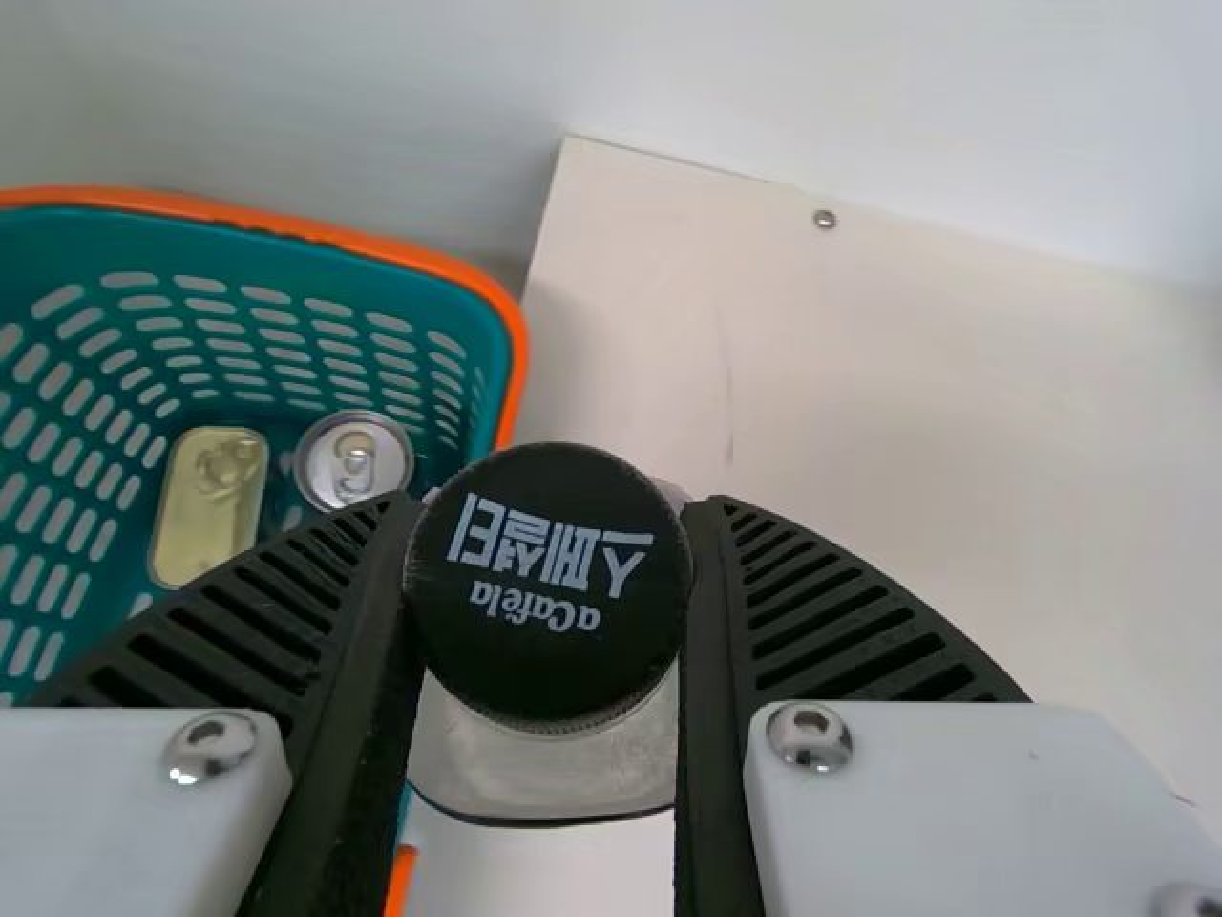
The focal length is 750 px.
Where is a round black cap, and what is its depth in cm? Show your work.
Location: (548, 558)
Endpoints: (513, 450), (590, 724)
Span in the image = √((590 - 513)² + (724 - 450)²) = 285 px
Real span ≈ 3.9 cm
Depth = focal length · real span / span in the image = 750 · 3.9 / 285 = 10.3 cm
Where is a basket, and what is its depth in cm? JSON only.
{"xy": [163, 316], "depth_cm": 41.6}
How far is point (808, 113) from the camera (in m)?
0.42
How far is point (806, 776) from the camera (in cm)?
6.4
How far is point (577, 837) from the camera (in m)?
0.32
